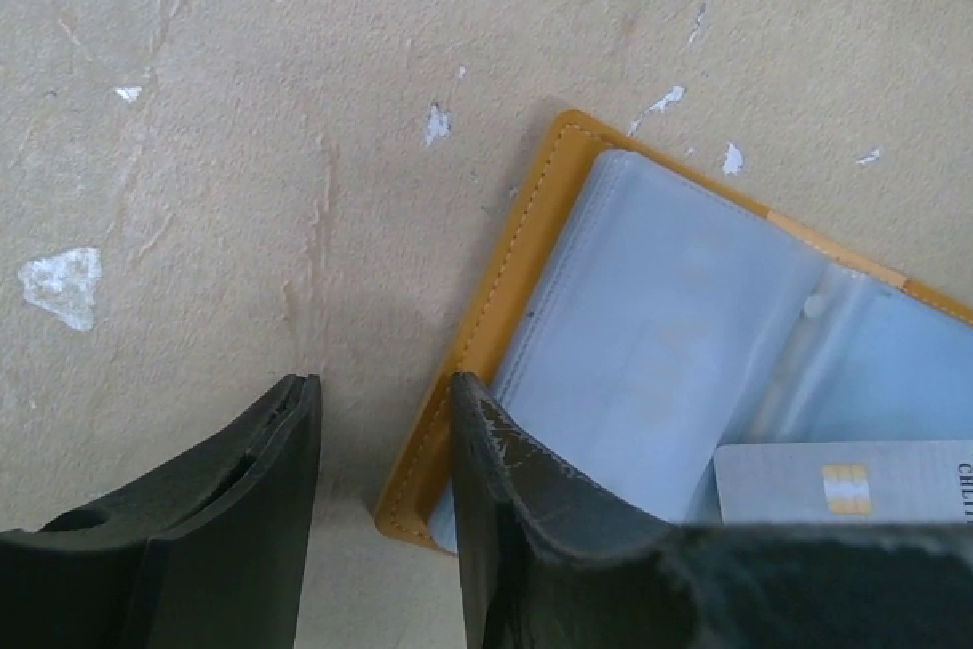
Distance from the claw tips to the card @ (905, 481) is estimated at 11.5 centimeters.
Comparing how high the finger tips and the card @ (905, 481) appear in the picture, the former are higher.
